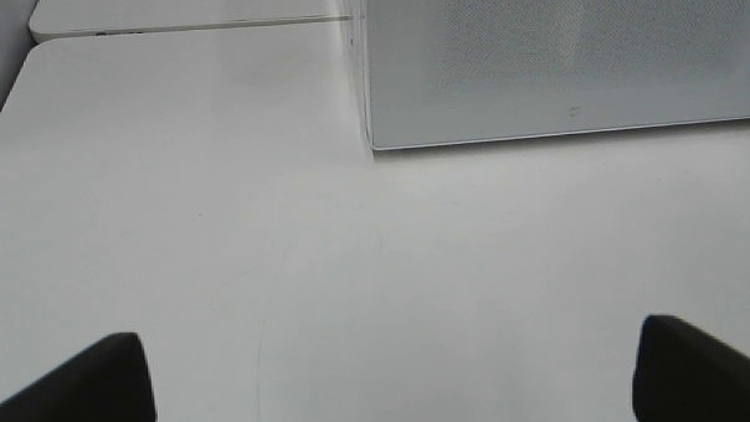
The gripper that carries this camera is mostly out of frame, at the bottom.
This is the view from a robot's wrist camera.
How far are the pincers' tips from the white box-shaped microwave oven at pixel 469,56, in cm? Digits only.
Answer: 40.0
